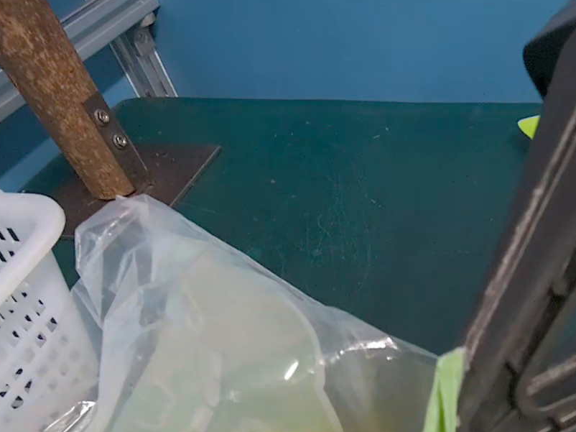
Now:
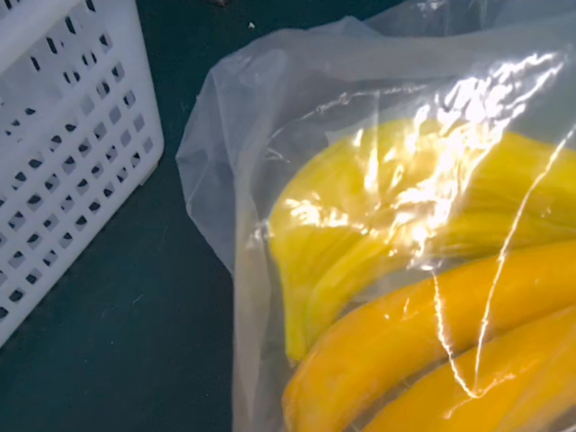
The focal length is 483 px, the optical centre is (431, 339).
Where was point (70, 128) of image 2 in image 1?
[18, 372]
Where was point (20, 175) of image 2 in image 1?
out of view
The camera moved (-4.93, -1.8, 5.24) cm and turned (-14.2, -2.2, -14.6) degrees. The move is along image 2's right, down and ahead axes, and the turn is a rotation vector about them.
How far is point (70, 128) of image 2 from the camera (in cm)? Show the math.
Match in image 1: (18, 372)
Lens distortion: small, but non-square pixels can throw off triangulation
Depth by eye ≈ 20.8 cm
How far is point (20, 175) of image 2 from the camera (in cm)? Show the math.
Match in image 1: out of view, so can't triangulate
Depth by eye ≈ 19.4 cm
